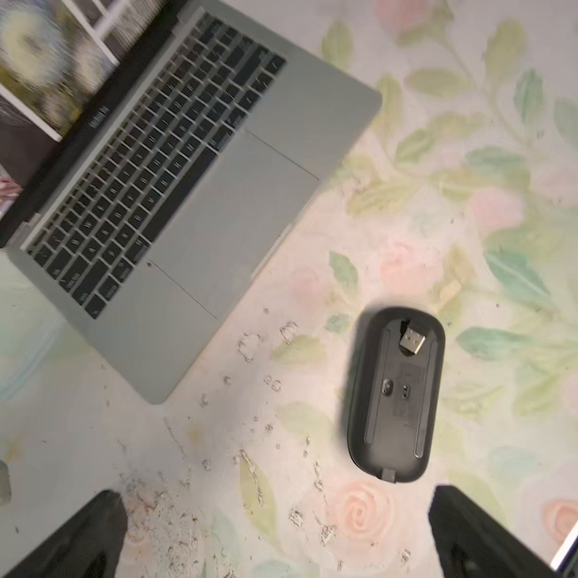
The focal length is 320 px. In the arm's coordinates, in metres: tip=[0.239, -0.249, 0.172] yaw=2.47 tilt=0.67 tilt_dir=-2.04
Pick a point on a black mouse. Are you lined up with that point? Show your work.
Black mouse: at (396, 395)
Spot straight below the gripper: (310, 419)
Offset right in the image ≈ 0.061 m
Offset up in the image ≈ 0.019 m
Image right, in the arm's axes = (cos(yaw), sin(yaw)) = (cos(2.47), sin(2.47)) = (-0.783, 0.622)
Image up, in the arm's axes = (-sin(yaw), cos(yaw)) = (-0.622, -0.783)
Move = offset right · image right + offset up · image up = 0.061 · (-0.783, 0.622) + 0.019 · (-0.622, -0.783) = (-0.060, 0.023) m
Target = tip + move = (0.239, -0.249) + (-0.060, 0.023) = (0.179, -0.226) m
Distance to move = √((-0.060)² + 0.023²) = 0.064 m
Lined up (within 0.02 m)? 0.064 ≥ 0.02, so no
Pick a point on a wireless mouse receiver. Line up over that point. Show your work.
Wireless mouse receiver: at (412, 340)
Spot straight below the gripper: (310, 419)
Offset right in the image ≈ 0.074 m
Offset up in the image ≈ 0.053 m
Image right, in the arm's axes = (cos(yaw), sin(yaw)) = (cos(2.47), sin(2.47)) = (-0.783, 0.622)
Image up, in the arm's axes = (-sin(yaw), cos(yaw)) = (-0.622, -0.783)
Move = offset right · image right + offset up · image up = 0.074 · (-0.783, 0.622) + 0.053 · (-0.622, -0.783) = (-0.091, 0.005) m
Target = tip + move = (0.239, -0.249) + (-0.091, 0.005) = (0.148, -0.244) m
Distance to move = √((-0.091)² + 0.005²) = 0.091 m
Lined up already (within 0.02 m)? 0.091 ≥ 0.02, so no
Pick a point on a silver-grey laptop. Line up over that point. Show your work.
Silver-grey laptop: at (225, 226)
Spot straight below the gripper: (310, 419)
Offset right in the image ≈ -0.070 m
Offset up in the image ≈ 0.150 m
Image right, in the arm's axes = (cos(yaw), sin(yaw)) = (cos(2.47), sin(2.47)) = (-0.783, 0.622)
Image up, in the arm's axes = (-sin(yaw), cos(yaw)) = (-0.622, -0.783)
Move = offset right · image right + offset up · image up = -0.070 · (-0.783, 0.622) + 0.150 · (-0.622, -0.783) = (-0.038, -0.161) m
Target = tip + move = (0.239, -0.249) + (-0.038, -0.161) = (0.201, -0.410) m
Distance to move = √((-0.038)² + (-0.161)²) = 0.165 m
Lined up already (within 0.02 m)? 0.165 ≥ 0.02, so no
